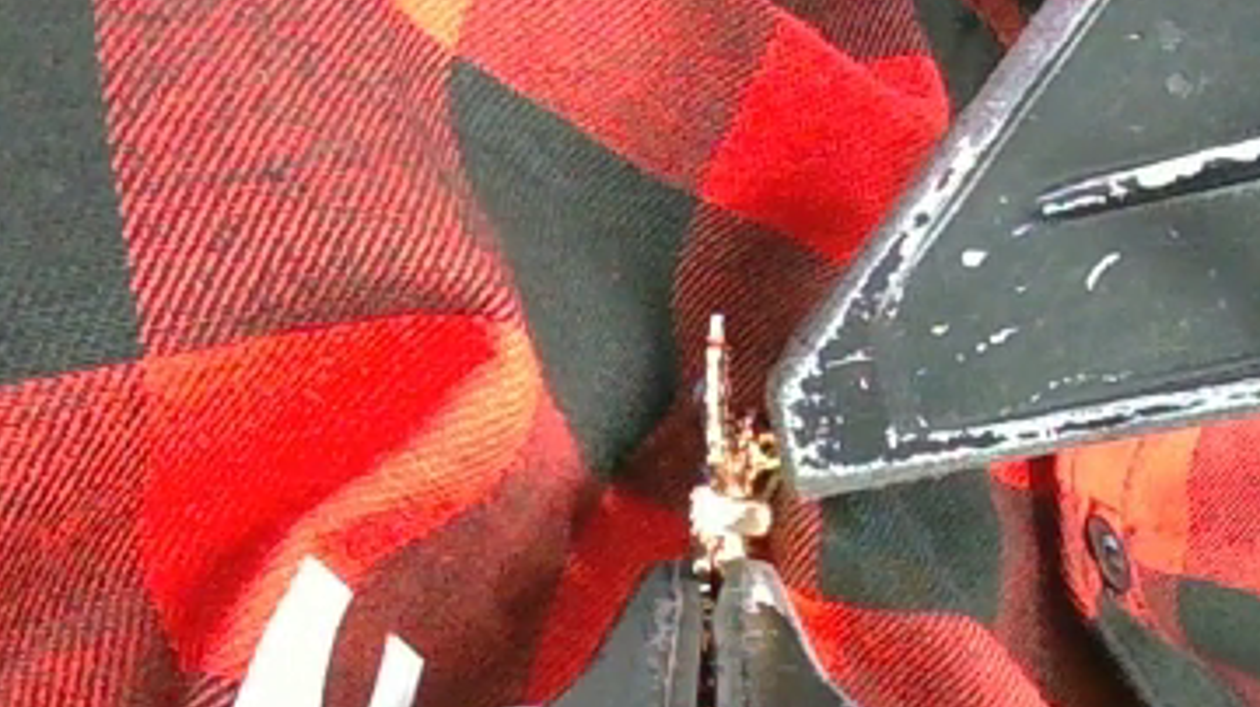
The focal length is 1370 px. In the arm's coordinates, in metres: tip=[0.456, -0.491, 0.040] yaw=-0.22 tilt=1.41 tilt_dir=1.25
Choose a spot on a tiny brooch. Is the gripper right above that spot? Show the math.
Tiny brooch: at (733, 498)
Where the gripper would land: (709, 598)
Error right in the image: about -0.003 m
Error up in the image: about 0.008 m
Image right, in the arm's axes = (cos(yaw), sin(yaw)) = (cos(-0.22), sin(-0.22)) = (0.976, -0.218)
Image up, in the arm's axes = (-sin(yaw), cos(yaw)) = (0.218, 0.976)
Move = error right * image right + error up * image up = -0.003 * (0.976, -0.218) + 0.008 * (0.218, 0.976) = (-0.001, 0.008) m
New position = tip + move = (0.456, -0.491) + (-0.001, 0.008) = (0.455, -0.483) m
Distance to move = sqrt((-0.001)^2 + 0.008^2) = 0.008 m
Lined up (within 0.02 m)? 0.008 < 0.02, so yes
